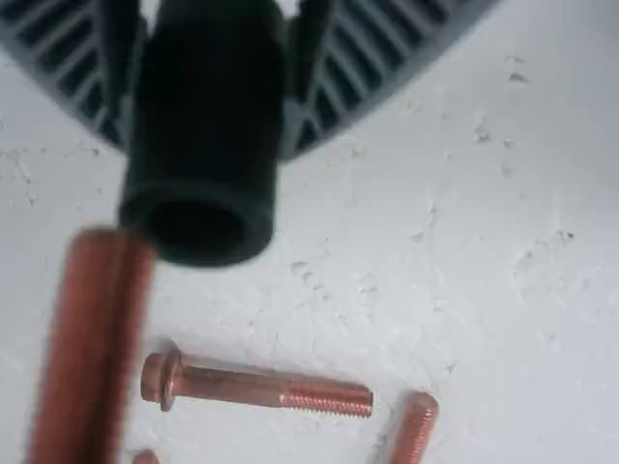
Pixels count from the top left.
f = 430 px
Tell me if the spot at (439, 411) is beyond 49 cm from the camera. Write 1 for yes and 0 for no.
0
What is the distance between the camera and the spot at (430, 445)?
Somewhere near 19 cm.
